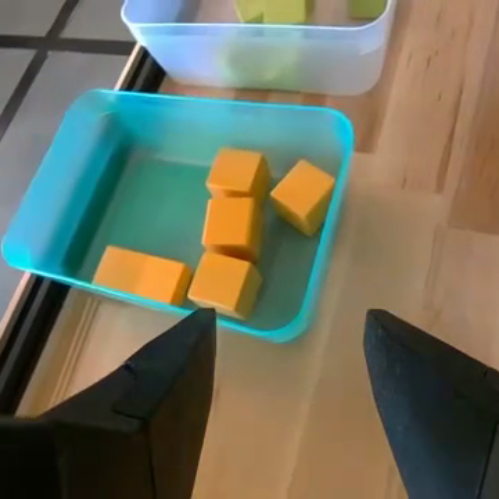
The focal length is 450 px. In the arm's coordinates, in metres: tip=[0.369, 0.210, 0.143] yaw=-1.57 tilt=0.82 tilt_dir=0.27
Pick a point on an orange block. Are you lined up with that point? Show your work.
Orange block: pixel (228, 279)
Where the gripper would land, going straight down: (353, 403)
Offset right in the picture ≈ -0.061 m
Offset up in the picture ≈ 0.066 m
Picture right, in the arm's axes = (cos(yaw), sin(yaw)) = (cos(-1.57), sin(-1.57)) = (0.001, -1.000)
Picture up, in the arm's axes = (-sin(yaw), cos(yaw)) = (1.000, 0.001)
Move = offset right * picture right + offset up * picture up = -0.061 * (0.001, -1.000) + 0.066 * (1.000, 0.001) = (0.066, 0.061) m
Target = tip + move = (0.369, 0.210) + (0.066, 0.061) = (0.435, 0.271) m
Length of the move = sqrt(0.066^2 + 0.061^2) = 0.090 m
Lined up (within 0.02 m)? 0.090 >= 0.02, so no
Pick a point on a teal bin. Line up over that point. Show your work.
Teal bin: pixel (117, 193)
Where the gripper would land, going straight down: (353, 403)
Offset right in the picture ≈ -0.161 m
Offset up in the picture ≈ 0.155 m
Picture right, in the arm's axes = (cos(yaw), sin(yaw)) = (cos(-1.57), sin(-1.57)) = (0.001, -1.000)
Picture up, in the arm's axes = (-sin(yaw), cos(yaw)) = (1.000, 0.001)
Move = offset right * picture right + offset up * picture up = -0.161 * (0.001, -1.000) + 0.155 * (1.000, 0.001) = (0.155, 0.161) m
Target = tip + move = (0.369, 0.210) + (0.155, 0.161) = (0.524, 0.371) m
Length of the move = sqrt(0.155^2 + 0.161^2) = 0.223 m
Already lined up (within 0.02 m)? 0.223 >= 0.02, so no
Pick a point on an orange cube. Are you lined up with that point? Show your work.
Orange cube: pixel (301, 193)
Where the gripper would land, going straight down: (353, 403)
Offset right in the picture ≈ -0.017 m
Offset up in the picture ≈ 0.116 m
Picture right, in the arm's axes = (cos(yaw), sin(yaw)) = (cos(-1.57), sin(-1.57)) = (0.001, -1.000)
Picture up, in the arm's axes = (-sin(yaw), cos(yaw)) = (1.000, 0.001)
Move = offset right * picture right + offset up * picture up = -0.017 * (0.001, -1.000) + 0.116 * (1.000, 0.001) = (0.116, 0.017) m
Target = tip + move = (0.369, 0.210) + (0.116, 0.017) = (0.485, 0.227) m
Length of the move = sqrt(0.116^2 + 0.017^2) = 0.117 m
Lined up (within 0.02 m)? 0.117 >= 0.02, so no
